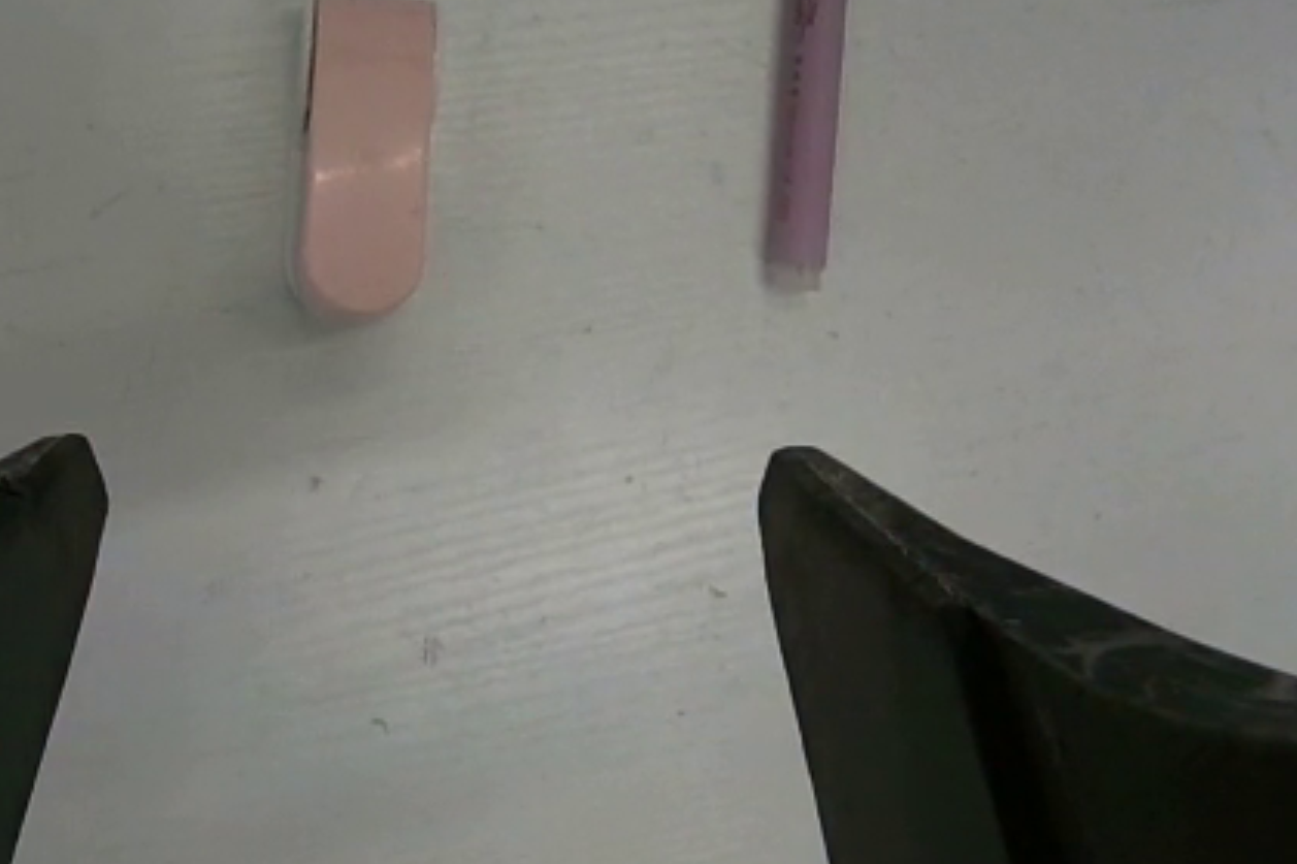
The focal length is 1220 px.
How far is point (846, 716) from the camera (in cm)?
11.8
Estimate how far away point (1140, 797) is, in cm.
6.7
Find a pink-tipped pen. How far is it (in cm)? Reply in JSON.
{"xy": [812, 60], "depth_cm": 26.2}
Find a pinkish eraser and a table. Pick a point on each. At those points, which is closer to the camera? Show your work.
Pinkish eraser: at (366, 156), depth ≈ 22.1 cm
Table: at (524, 602), depth ≈ 26.9 cm
Depths: 22.1 < 26.9
Closer to the camera: pinkish eraser
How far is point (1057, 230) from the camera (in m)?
0.28
